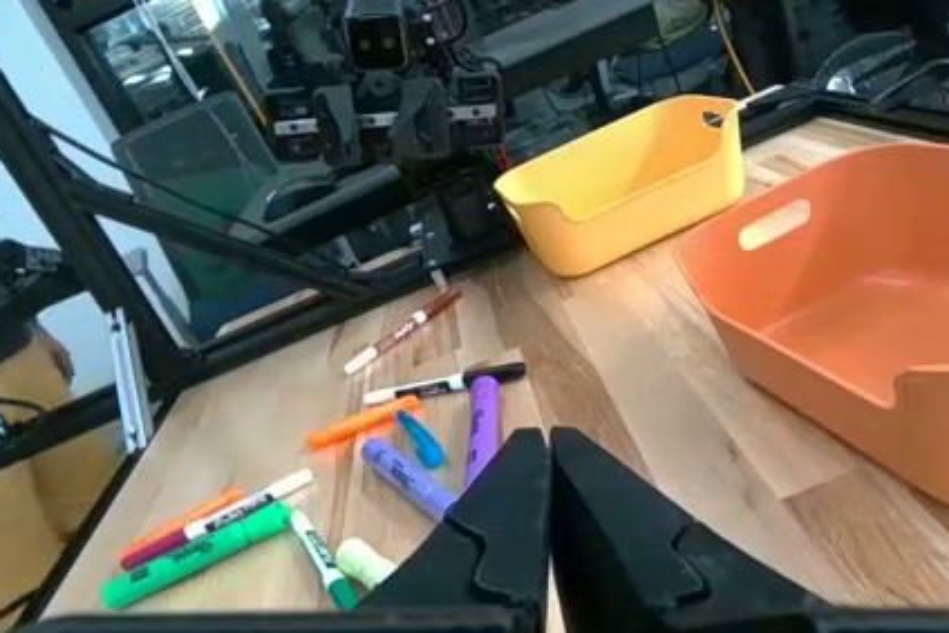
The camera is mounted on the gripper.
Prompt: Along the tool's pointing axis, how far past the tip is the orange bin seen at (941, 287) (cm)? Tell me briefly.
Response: Roughly 27.5 cm.

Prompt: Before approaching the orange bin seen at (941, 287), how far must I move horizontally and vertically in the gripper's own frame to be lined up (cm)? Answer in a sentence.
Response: Move the gripper 23.3 cm to the right and 5.8 cm down.

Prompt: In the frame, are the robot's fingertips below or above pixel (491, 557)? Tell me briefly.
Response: In the frame, the robot's fingertips are above pixel (491, 557).

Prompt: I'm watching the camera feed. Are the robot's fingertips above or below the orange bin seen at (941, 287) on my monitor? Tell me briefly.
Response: The robot's fingertips appear below the orange bin seen at (941, 287) in the image.

